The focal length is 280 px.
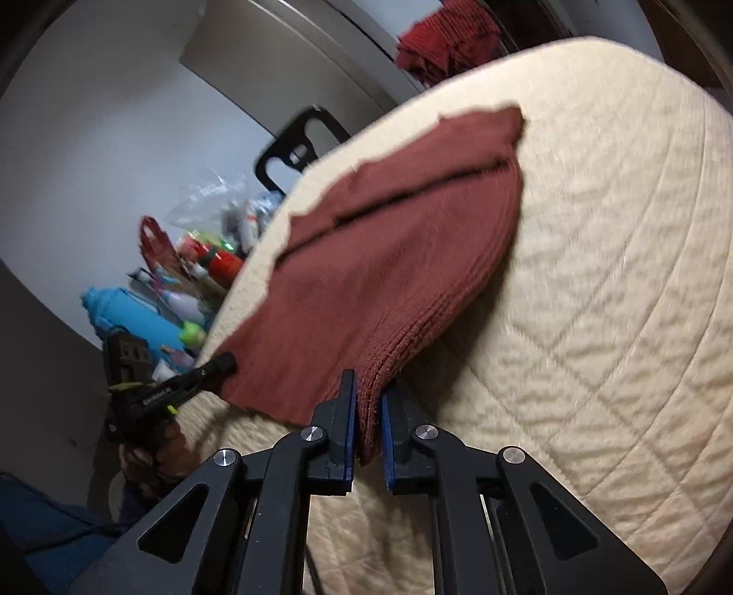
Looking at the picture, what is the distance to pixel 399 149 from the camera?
345 mm

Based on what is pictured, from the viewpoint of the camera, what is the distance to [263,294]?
0.415 m

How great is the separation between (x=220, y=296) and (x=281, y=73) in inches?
39.64

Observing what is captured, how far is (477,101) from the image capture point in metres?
0.290

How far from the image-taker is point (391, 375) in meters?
0.110

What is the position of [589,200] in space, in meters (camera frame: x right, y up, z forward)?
(0.133, 0.063, 0.116)

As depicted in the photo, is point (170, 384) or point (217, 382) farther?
point (217, 382)

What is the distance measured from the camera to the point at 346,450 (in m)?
0.076

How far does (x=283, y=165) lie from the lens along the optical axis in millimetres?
1029

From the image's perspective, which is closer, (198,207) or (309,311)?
(309,311)

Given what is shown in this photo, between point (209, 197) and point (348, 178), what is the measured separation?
16.70 inches

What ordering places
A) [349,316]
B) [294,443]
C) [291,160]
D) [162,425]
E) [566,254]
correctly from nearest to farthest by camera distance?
1. [294,443]
2. [566,254]
3. [349,316]
4. [162,425]
5. [291,160]

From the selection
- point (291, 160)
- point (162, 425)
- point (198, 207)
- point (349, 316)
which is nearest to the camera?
point (349, 316)

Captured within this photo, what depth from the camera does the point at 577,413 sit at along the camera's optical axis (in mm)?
80

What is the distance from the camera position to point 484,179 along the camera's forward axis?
182 millimetres

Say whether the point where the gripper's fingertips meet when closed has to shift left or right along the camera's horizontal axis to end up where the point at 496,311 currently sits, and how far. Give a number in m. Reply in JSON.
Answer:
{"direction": "right", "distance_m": 0.068}

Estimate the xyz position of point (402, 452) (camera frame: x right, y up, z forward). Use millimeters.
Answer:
(12, -42, 73)

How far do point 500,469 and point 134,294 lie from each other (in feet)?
3.308

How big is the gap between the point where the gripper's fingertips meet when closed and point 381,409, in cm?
2.9

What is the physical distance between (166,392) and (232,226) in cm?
63.3

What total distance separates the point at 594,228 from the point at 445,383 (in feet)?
0.386

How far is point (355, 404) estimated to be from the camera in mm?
98

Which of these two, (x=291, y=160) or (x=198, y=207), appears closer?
(x=198, y=207)

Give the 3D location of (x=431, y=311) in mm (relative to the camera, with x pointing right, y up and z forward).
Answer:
(30, -2, 121)

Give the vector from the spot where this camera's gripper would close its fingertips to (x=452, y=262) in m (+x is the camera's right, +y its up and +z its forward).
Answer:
(0.049, 0.062, 0.021)

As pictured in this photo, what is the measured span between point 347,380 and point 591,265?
5.04 inches

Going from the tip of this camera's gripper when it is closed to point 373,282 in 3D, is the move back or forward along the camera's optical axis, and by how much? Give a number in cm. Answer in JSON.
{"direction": "forward", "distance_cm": 7.7}
